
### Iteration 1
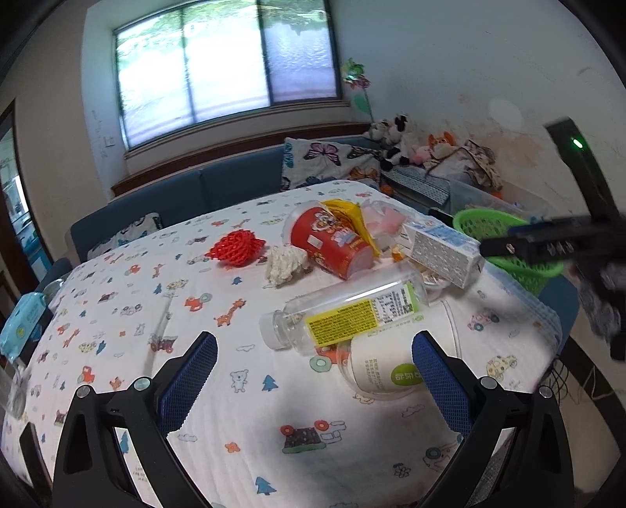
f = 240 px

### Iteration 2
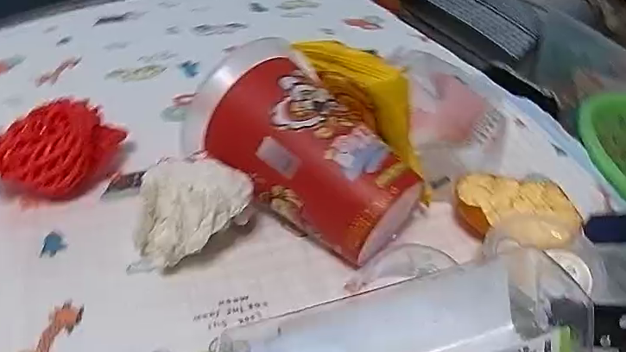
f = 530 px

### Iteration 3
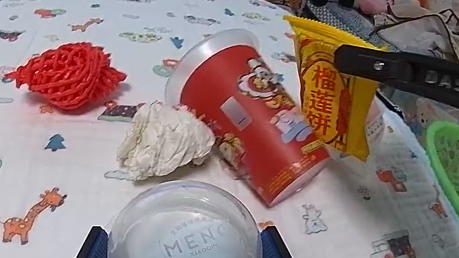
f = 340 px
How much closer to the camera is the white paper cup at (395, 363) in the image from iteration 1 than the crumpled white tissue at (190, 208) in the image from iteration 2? 8.9 cm
